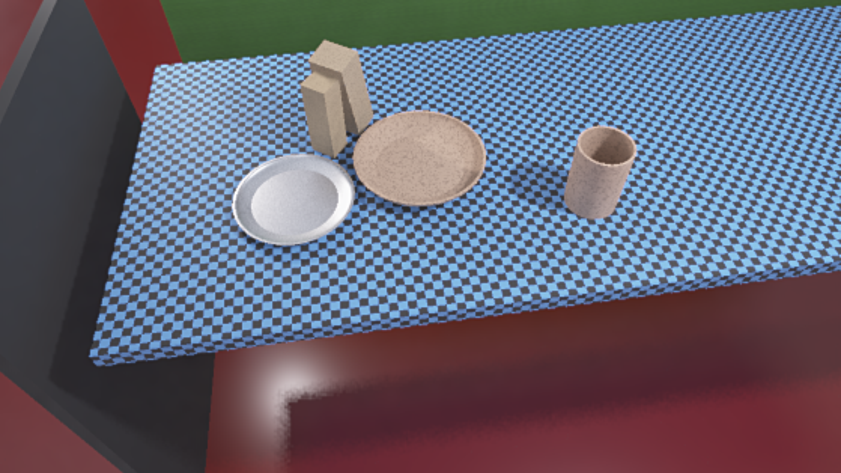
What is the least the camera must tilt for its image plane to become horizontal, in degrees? 38°
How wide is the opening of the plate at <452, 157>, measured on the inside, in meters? 0.190 m
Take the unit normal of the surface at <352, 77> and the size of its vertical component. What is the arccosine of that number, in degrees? 90°
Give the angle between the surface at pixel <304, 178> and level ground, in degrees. 0°
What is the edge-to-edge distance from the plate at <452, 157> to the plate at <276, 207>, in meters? 0.012 m
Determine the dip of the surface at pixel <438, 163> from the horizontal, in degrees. 0°
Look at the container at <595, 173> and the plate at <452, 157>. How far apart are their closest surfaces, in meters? 0.119 m
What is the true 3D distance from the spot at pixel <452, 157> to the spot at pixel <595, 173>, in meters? 0.231 m
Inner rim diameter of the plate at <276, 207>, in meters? 0.168 m
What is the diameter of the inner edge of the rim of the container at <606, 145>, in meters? 0.070 m
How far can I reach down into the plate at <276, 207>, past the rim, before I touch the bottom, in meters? 0.010 m
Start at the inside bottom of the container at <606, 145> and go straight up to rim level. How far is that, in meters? 0.106 m
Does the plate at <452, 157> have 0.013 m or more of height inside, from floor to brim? Yes
